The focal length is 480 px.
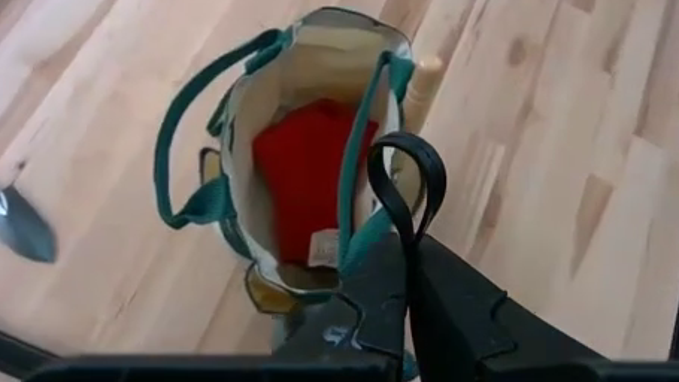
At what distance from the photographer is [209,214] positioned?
27.2cm

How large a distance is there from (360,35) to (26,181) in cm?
29.6

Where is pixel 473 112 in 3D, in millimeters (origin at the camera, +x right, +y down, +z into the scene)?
(139, -81, 492)

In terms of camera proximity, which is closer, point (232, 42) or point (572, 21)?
point (232, 42)

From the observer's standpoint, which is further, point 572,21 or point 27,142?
point 572,21

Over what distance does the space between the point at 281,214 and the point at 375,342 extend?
34.0cm

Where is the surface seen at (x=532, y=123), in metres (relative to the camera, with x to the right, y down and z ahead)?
(0.204, -0.072, 0.502)

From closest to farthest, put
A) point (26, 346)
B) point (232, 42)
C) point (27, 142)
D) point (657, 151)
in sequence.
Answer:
point (26, 346) < point (27, 142) < point (232, 42) < point (657, 151)

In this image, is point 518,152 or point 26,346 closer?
point 26,346

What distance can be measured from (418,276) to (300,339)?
30mm

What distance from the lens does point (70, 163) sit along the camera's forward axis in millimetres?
412

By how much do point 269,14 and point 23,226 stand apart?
11.23 inches

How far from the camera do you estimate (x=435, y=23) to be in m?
0.508

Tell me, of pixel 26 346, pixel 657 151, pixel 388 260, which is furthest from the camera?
pixel 657 151

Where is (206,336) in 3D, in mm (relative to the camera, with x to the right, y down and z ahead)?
(-108, 119, 400)

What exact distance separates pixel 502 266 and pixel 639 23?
1.177 ft

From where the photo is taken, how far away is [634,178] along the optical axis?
511 mm

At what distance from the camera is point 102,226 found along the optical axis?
405 millimetres

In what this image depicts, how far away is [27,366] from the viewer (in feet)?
1.192

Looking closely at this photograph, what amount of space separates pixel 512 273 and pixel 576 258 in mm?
74

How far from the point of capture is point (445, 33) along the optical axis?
0.507 metres

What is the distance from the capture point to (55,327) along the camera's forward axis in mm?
383

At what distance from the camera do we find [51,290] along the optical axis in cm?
38.8
